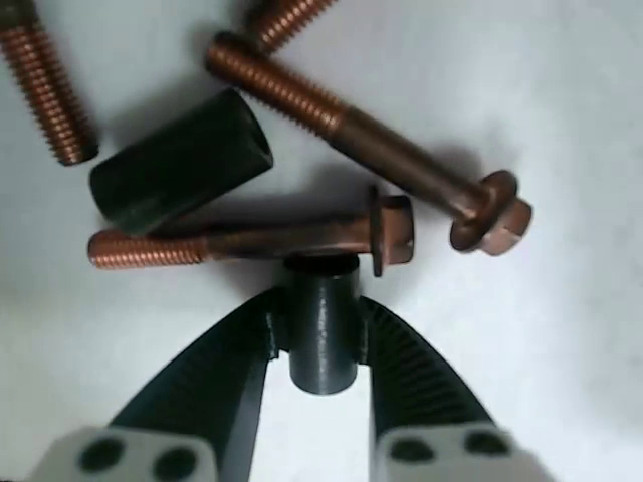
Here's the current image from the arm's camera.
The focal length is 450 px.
- What gripper opening do I need for the loose black sleeve at (182, 162)? (in m) Answer in a sentence.
- A grasp on the loose black sleeve at (182, 162) requires a jaw opening of about 0.017m.
- What depth would a depth sensor at the camera report for the loose black sleeve at (182, 162)? (in m) Answer in a sentence.
- The camera sees the loose black sleeve at (182, 162) at a depth of 0.087m.
- What is the maximum extent of the loose black sleeve at (182, 162)? (in m) Answer in a sentence.
- Measured along its longest side, the loose black sleeve at (182, 162) is about 0.036m.
- Guess how far the short black cylindrical sleeve at (324, 336) is from the lens. (in m) Answer in a sentence.
- The distance from the camera to the short black cylindrical sleeve at (324, 336) comes out to 0.104m.
